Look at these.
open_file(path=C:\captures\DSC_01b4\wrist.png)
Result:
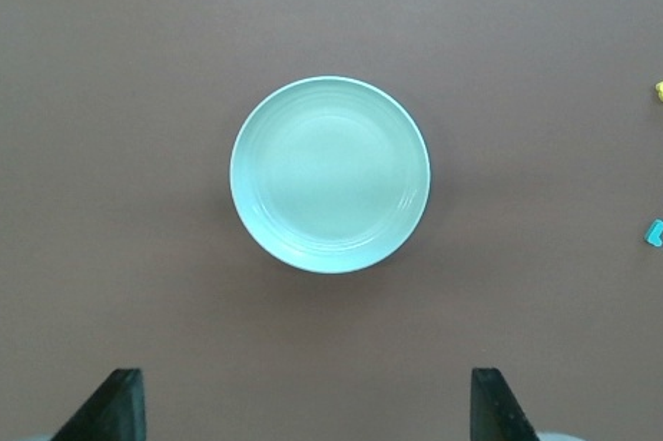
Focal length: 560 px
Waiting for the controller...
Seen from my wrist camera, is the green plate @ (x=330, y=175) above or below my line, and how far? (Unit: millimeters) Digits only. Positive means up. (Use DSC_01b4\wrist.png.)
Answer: +22
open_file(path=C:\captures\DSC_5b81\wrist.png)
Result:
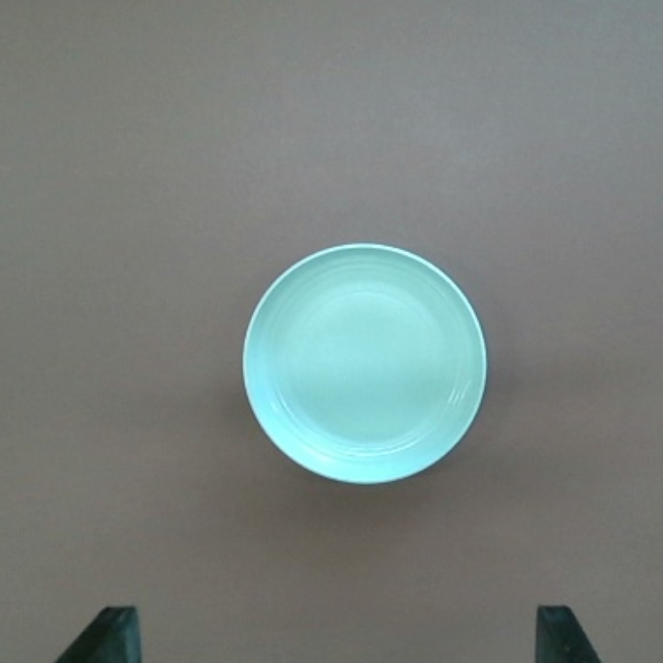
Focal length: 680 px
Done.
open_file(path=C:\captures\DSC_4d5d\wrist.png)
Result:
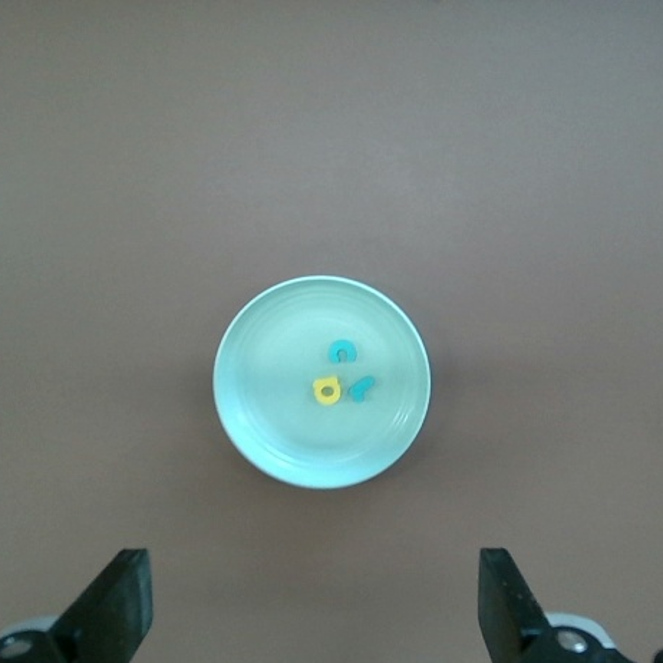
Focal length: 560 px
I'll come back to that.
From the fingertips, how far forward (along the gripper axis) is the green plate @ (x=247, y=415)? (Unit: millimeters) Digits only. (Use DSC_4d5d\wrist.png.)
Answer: 361
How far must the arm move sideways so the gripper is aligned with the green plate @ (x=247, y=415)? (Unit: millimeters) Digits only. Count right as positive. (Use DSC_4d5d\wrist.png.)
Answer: -89
